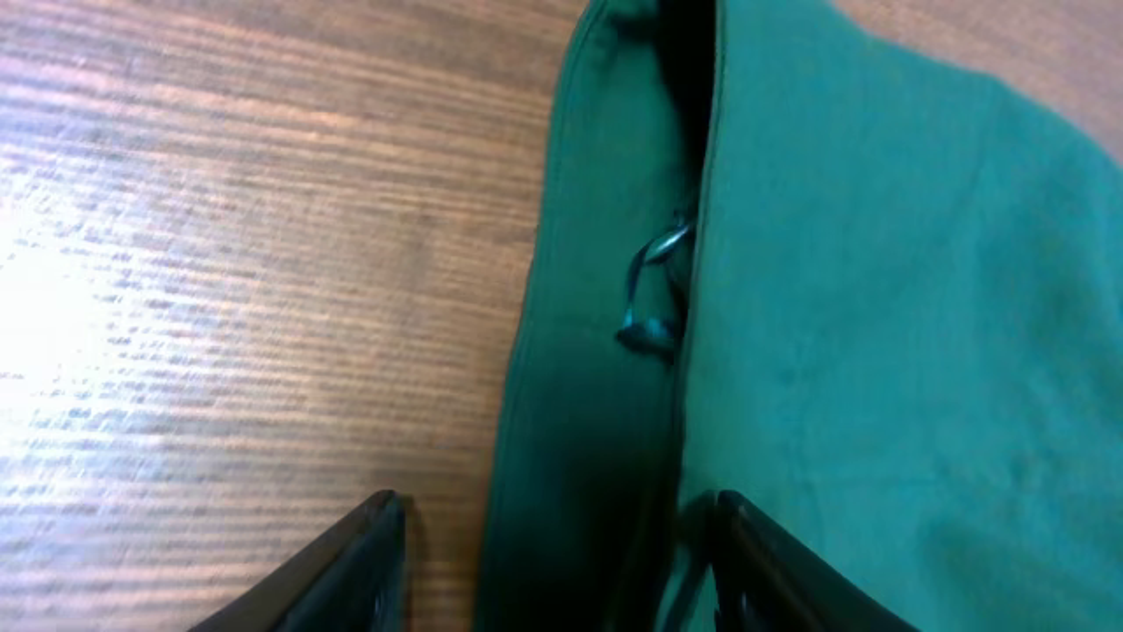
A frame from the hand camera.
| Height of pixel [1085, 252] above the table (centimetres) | 2.0 |
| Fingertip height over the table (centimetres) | 1.7 |
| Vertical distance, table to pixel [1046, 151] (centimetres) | 1.7 |
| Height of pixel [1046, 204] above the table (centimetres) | 1.7 |
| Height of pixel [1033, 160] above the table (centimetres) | 1.6 |
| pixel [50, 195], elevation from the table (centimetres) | 0.0 |
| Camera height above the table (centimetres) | 10.8 |
